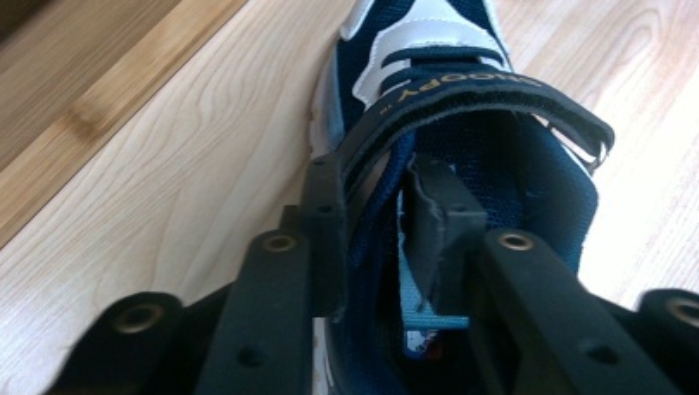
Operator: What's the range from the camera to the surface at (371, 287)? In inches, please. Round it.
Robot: roughly 4 in
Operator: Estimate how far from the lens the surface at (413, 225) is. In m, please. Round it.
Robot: roughly 0.10 m
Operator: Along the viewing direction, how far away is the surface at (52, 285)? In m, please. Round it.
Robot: roughly 0.17 m
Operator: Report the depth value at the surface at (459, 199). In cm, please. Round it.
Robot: roughly 9 cm
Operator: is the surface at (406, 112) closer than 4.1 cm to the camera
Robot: no
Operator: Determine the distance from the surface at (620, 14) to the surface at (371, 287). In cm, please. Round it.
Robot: roughly 23 cm
